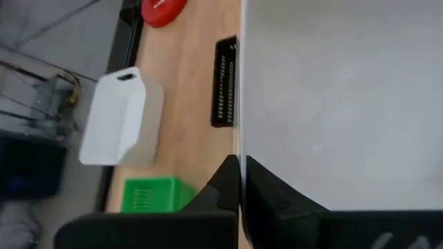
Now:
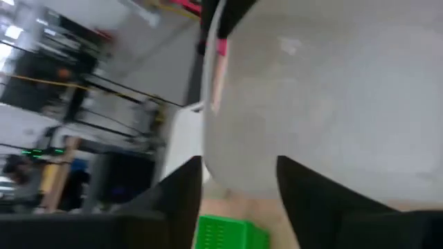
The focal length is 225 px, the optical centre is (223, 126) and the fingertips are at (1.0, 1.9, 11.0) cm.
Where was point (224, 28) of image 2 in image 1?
out of view
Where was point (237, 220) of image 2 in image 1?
[165, 178]
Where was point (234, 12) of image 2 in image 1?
out of view
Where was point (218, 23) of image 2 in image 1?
out of view
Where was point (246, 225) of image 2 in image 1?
[173, 181]
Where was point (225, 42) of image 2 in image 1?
out of view
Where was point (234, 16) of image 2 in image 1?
out of view
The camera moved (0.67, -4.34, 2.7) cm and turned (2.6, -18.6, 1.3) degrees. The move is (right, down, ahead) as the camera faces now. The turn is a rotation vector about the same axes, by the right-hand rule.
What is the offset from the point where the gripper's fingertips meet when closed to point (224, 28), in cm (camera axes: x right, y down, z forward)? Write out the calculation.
Match in image 1: out of view, so can't triangulate
Estimated depth ≈ 12.3 cm
Right of the camera = (x − centre x) × depth / focal length = (224 − 223) × 12.3 / 225 = 0.1 cm
Down from the camera = (y − centre y) × depth / focal length = (28 − 126) × 12.3 / 225 = -5.4 cm
Offset = (right, down, depth) − fingertips = (0.1, -5.4, 12.3) − (1.0, 1.9, 11.0) = (-0.9, -7.3, 1.3) cm
Is that point where the fingertips would close? no
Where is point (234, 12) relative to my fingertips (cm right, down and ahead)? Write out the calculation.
Match in image 1: out of view, so can't triangulate
Estimated depth ≈ 11.7 cm
Right of the camera = (x − centre x) × depth / focal length = (234 − 223) × 11.7 / 225 = 0.6 cm
Down from the camera = (y − centre y) × depth / focal length = (12 − 126) × 11.7 / 225 = -5.9 cm
Offset = (right, down, depth) − fingertips = (0.6, -5.9, 11.7) − (1.0, 1.9, 11.0) = (-0.4, -7.8, 0.7) cm
Is that point where the fingertips would close? no
